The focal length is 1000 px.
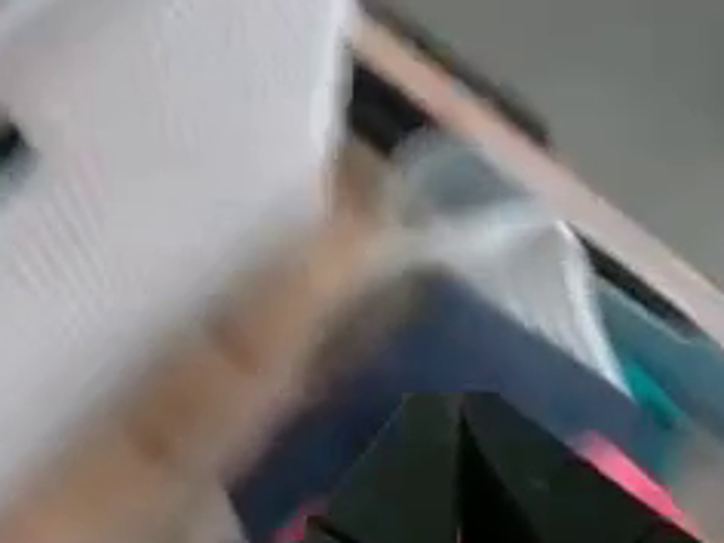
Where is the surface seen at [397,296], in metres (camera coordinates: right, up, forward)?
(0.010, -0.007, 0.278)

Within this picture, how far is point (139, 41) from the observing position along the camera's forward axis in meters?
0.186

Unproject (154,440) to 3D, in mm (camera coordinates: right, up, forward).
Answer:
(-71, -58, 340)

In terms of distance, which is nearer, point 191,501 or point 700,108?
point 191,501

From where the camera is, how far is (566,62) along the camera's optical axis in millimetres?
1388

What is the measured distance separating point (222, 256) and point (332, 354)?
5.3 cm

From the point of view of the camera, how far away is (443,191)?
297 mm

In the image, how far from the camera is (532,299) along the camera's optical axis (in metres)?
0.286

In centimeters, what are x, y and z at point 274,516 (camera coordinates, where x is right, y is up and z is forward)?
(-2.3, -6.6, 26.6)

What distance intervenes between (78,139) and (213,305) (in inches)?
5.91

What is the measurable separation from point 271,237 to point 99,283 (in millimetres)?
87

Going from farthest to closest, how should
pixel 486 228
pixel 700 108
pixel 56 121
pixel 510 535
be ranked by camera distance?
pixel 700 108 > pixel 486 228 > pixel 56 121 > pixel 510 535

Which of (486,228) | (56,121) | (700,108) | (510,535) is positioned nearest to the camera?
(510,535)

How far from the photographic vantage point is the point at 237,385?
34.7cm

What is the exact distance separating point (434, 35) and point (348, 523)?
1.384 meters

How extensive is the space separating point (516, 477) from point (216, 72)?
15.7 centimetres

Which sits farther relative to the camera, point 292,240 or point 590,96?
point 590,96

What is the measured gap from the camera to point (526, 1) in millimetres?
1433

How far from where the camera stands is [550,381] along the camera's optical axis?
0.267 meters

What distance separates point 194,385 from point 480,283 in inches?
4.71

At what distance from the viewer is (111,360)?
30.2cm

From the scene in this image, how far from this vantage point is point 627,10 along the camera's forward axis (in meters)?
1.423

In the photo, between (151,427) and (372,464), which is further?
(151,427)
